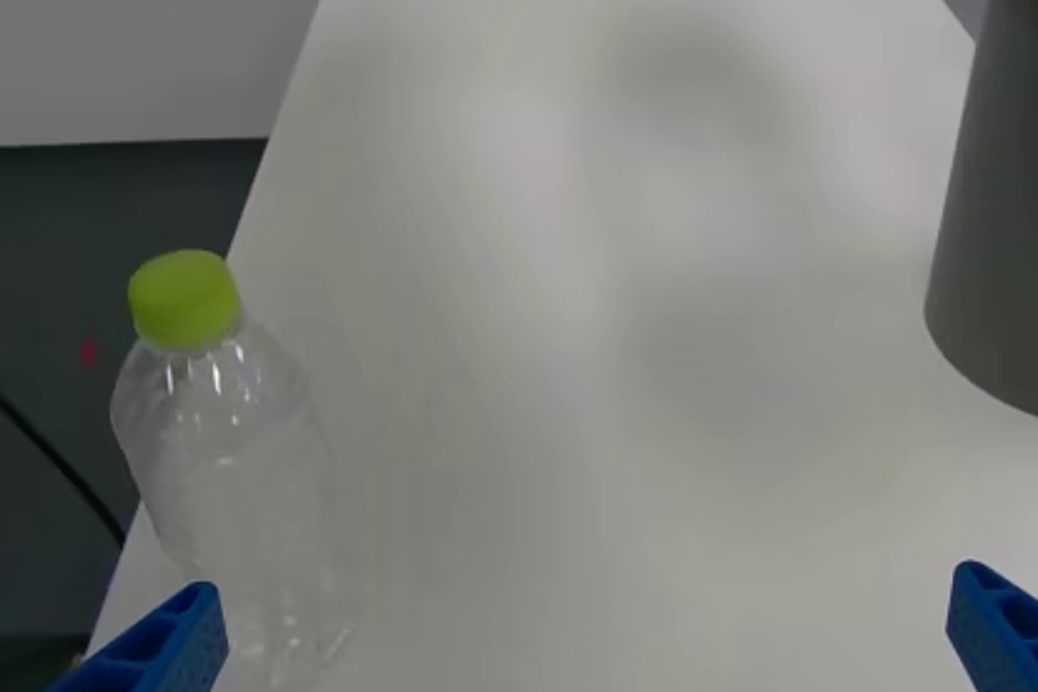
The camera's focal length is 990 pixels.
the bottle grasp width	6.3 centimeters
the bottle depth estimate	32.2 centimeters
